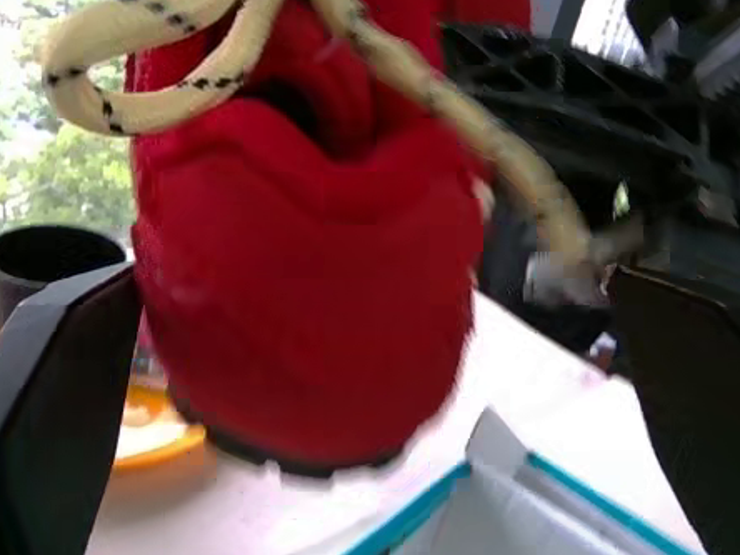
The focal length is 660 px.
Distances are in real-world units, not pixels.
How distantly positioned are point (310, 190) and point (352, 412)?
0.109 feet

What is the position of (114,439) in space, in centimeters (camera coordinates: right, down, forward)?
(-3.3, 2.1, 8.3)

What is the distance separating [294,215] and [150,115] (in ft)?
0.069

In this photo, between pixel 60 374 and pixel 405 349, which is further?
pixel 405 349

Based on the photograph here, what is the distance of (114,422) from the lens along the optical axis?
0.083m

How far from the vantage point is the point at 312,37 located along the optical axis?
81 millimetres

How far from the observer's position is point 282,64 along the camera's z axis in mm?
81

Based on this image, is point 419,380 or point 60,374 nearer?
point 60,374

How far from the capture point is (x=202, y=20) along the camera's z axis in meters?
0.074

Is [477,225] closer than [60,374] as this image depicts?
No

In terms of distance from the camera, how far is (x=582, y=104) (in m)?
0.111

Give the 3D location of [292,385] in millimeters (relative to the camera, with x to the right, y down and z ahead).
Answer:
(-11, 15, 91)

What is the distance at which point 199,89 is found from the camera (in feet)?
0.249

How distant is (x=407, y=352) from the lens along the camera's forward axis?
0.313 ft

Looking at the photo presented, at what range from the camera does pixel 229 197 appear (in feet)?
0.269

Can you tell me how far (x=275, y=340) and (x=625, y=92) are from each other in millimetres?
76

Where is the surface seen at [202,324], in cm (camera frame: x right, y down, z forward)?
(-2.3, 0.6, 8.9)

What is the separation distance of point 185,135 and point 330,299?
2.8cm

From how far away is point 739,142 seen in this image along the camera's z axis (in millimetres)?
127

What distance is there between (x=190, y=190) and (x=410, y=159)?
0.095 ft
